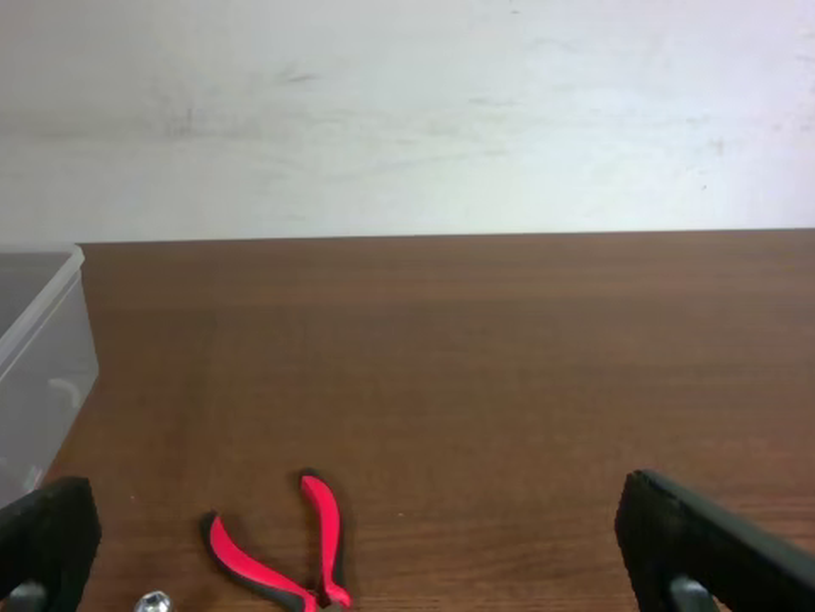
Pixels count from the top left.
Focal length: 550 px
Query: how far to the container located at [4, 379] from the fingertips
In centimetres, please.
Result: About 25 cm.
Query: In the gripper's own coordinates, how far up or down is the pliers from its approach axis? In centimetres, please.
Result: Down 15 cm.
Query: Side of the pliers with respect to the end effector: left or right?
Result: Left.
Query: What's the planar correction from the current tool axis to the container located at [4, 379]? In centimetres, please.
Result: Left 18 cm and down 8 cm.
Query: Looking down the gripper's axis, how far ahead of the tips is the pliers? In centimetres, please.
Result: About 10 cm.
